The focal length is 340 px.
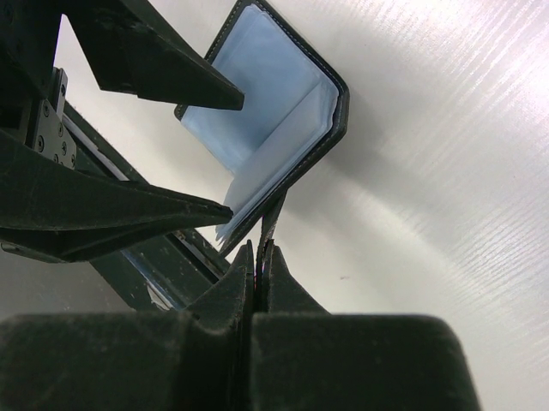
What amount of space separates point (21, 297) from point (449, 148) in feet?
2.052

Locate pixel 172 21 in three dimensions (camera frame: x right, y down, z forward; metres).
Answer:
(-0.074, -0.132, 0.238)

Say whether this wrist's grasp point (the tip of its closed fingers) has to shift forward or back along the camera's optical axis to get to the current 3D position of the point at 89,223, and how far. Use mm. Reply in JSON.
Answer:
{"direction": "back", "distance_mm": 41}

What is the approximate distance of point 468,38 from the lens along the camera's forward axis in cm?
16.0

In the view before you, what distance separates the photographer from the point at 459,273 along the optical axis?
0.197 meters

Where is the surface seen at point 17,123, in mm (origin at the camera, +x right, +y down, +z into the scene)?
(-96, -31, 123)

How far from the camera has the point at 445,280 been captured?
20.2 cm

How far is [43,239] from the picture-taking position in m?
0.126

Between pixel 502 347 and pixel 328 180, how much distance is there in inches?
5.68

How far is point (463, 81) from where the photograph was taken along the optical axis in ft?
0.548

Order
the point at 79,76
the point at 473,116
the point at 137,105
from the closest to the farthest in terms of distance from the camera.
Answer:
the point at 473,116
the point at 137,105
the point at 79,76

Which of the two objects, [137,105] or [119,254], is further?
[119,254]

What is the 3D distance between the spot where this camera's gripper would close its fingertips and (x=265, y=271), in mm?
41

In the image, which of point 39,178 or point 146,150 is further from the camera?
point 146,150

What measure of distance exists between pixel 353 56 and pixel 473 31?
0.192 feet

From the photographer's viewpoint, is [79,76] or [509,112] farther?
[79,76]

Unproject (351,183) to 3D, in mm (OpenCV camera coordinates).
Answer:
(47, -15, 212)

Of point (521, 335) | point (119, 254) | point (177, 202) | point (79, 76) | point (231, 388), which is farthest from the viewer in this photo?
point (119, 254)

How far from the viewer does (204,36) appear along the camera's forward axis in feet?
0.750

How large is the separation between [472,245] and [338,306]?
0.101 m

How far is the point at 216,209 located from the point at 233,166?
83 millimetres

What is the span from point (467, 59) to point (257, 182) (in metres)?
0.120

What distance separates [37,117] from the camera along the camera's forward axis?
126 mm

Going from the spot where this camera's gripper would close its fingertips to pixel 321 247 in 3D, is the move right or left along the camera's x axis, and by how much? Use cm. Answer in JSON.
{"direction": "right", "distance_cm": 3.7}

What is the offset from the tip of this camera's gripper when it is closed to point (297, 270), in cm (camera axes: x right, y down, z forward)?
(2.1, 2.8, 10.4)

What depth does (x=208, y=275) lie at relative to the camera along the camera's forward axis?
310 millimetres

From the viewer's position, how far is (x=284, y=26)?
198mm
